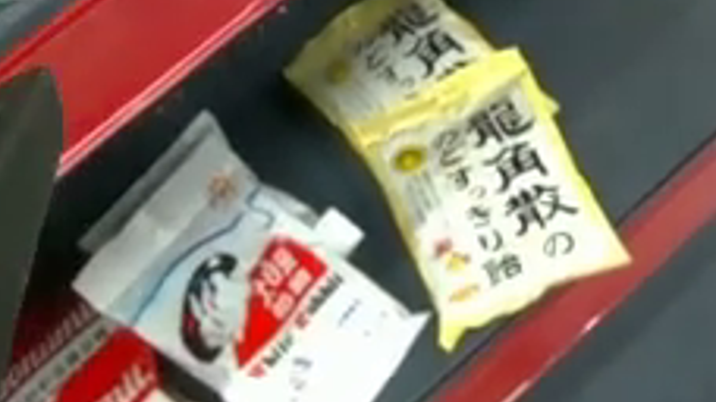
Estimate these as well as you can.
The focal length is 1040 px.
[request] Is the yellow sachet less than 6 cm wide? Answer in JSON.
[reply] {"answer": false}
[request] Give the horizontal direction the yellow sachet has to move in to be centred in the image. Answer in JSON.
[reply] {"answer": "left"}
